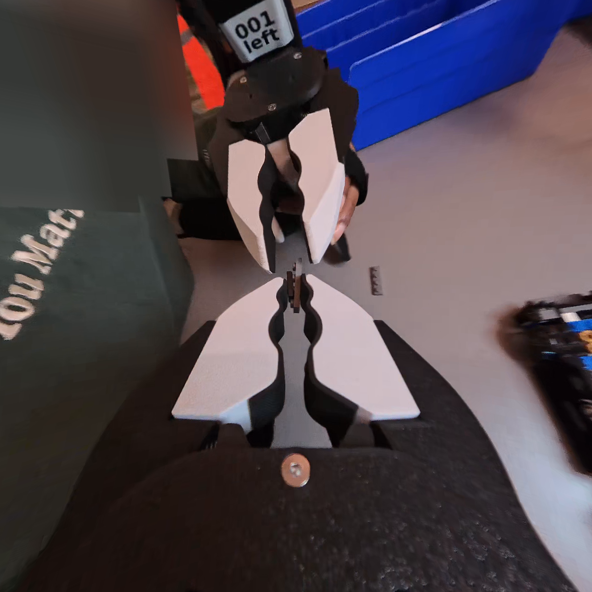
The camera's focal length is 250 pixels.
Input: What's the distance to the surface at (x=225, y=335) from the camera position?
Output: Around 8.8cm
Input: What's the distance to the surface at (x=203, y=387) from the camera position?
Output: Around 7.0cm
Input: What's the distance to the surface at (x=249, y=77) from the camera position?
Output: Around 17.2cm
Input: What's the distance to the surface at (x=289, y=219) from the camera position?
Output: Around 29.5cm
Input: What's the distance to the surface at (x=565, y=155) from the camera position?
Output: Around 26.5cm
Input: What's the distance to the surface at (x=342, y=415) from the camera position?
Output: Around 6.7cm
